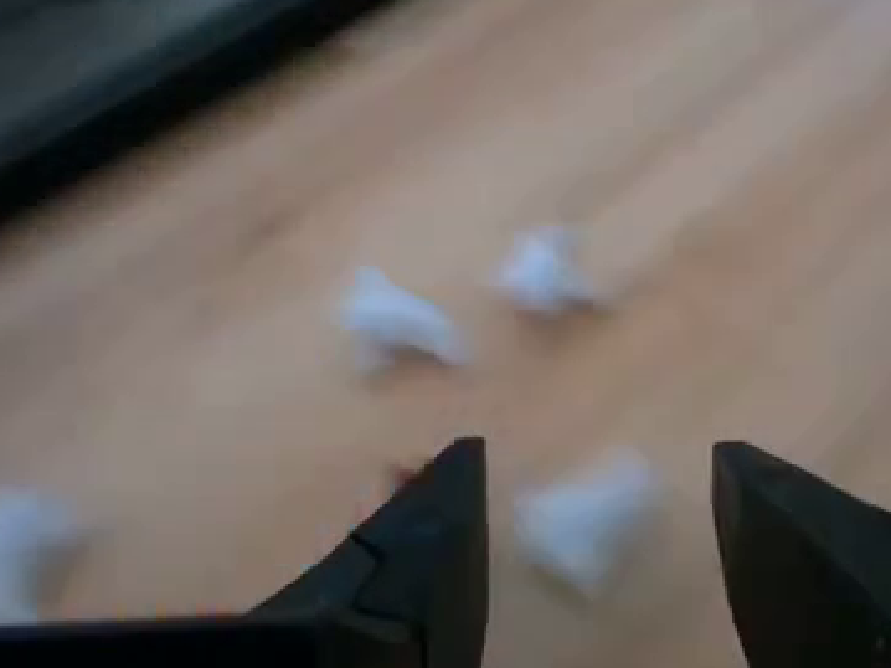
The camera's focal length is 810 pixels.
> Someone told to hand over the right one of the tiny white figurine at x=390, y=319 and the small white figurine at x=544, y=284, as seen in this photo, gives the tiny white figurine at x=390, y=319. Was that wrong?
yes
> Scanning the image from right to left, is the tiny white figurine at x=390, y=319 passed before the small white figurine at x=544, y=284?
no
